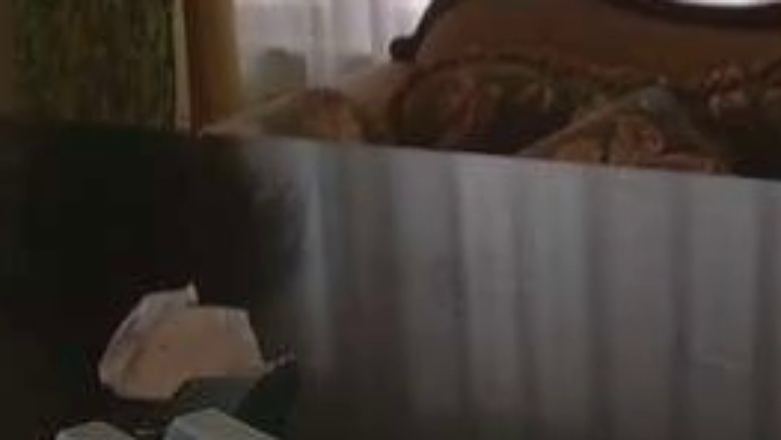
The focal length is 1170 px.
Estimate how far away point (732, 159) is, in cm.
163.8
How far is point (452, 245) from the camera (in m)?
0.567
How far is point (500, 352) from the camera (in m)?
0.451
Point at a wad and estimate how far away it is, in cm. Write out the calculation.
Pixel: (176, 340)
Edges: (100, 364), (251, 321)
Size in pixels = sqrt((251 - 100)**2 + (364 - 321)**2) = 157 px
Actual size ~ 5.7 cm
Depth = focal length * actual size / size in pixels = 1170 * 5.7 / 157 = 42.5 cm
